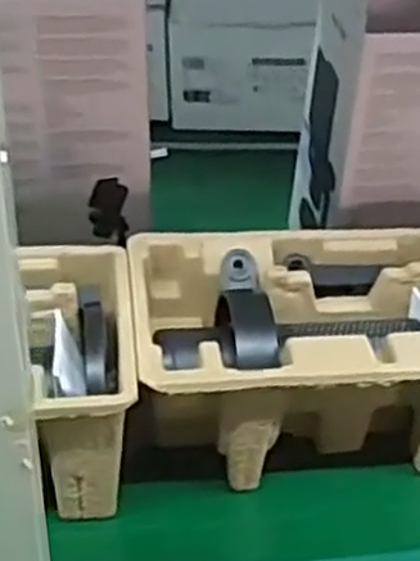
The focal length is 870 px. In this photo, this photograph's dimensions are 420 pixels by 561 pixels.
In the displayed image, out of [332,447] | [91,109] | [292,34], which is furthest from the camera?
[292,34]

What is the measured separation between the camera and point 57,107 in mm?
632

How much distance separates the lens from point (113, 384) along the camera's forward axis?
1.578ft

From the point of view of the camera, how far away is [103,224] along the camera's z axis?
68.5 cm

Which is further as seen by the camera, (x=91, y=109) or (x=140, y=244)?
(x=91, y=109)

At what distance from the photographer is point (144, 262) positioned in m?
0.559

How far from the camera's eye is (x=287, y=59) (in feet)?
2.793

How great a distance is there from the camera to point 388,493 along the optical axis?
1.883ft

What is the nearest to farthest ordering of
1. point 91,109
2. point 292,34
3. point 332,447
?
point 332,447, point 91,109, point 292,34

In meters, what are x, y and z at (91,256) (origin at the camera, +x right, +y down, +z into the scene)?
(-0.074, -0.016, 0.565)

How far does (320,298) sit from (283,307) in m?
0.039

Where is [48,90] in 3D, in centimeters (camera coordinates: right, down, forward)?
(-11.2, -13.3, 62.6)

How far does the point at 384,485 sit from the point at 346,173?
225 mm

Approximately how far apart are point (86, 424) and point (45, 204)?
0.241 metres

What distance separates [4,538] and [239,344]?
0.177 m

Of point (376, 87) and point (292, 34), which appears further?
point (292, 34)

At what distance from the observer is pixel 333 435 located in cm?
56.3

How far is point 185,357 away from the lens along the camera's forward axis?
52.8 cm

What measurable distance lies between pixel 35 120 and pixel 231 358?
251 mm

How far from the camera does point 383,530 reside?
1.871 feet

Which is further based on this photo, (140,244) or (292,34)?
(292,34)

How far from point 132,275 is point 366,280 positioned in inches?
6.40

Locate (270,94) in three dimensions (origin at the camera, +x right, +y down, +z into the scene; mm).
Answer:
(61, -186, 871)
